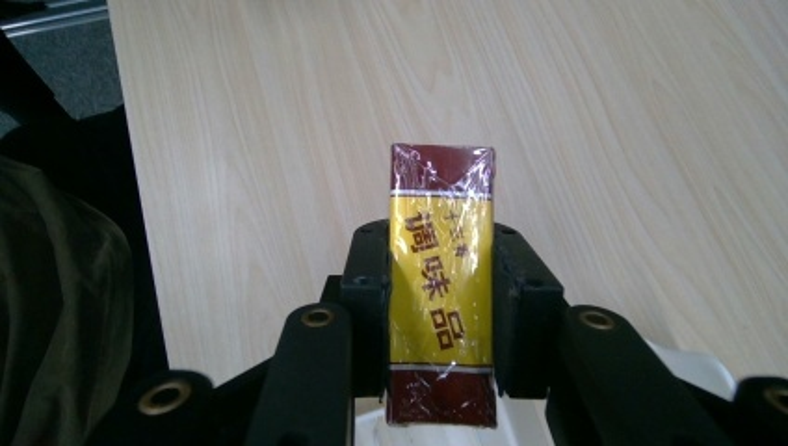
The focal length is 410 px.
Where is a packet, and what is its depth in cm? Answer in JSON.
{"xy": [441, 222], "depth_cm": 9.1}
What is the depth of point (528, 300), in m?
0.073
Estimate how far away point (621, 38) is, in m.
0.346
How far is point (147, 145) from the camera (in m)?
0.311
